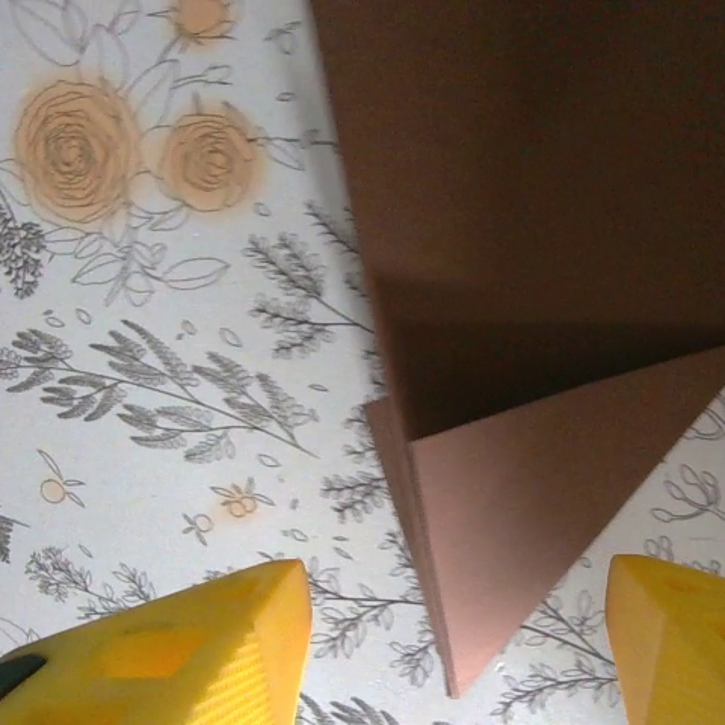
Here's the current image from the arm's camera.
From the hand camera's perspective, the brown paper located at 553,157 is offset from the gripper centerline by 58mm up.
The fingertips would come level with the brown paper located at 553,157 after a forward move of 63mm.
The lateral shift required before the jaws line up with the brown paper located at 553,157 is 21mm to the right.
